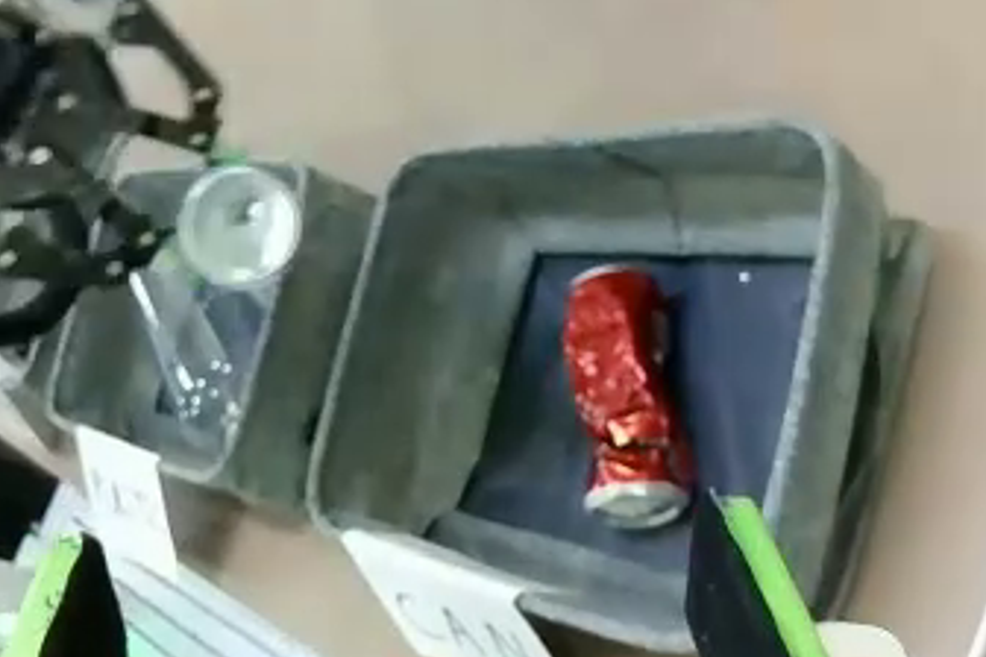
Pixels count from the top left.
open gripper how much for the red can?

4.5 cm

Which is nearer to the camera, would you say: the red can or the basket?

the red can

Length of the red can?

13.2 cm

